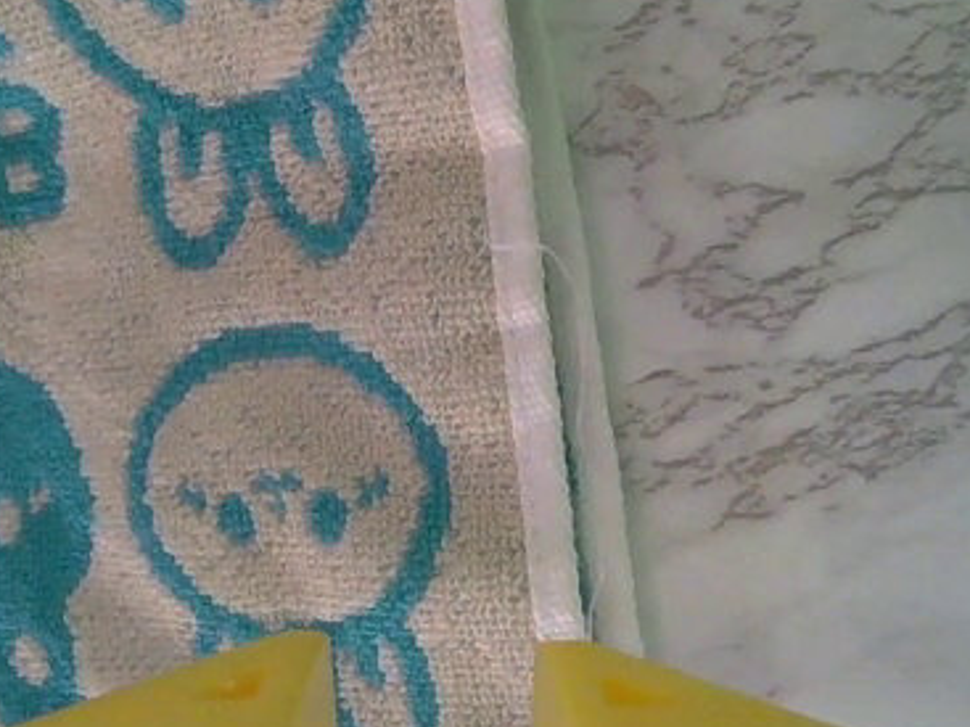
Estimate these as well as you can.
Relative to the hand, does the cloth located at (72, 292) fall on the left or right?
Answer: Confirmed: left.
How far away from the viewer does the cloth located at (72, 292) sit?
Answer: Somewhere near 16.3 cm.
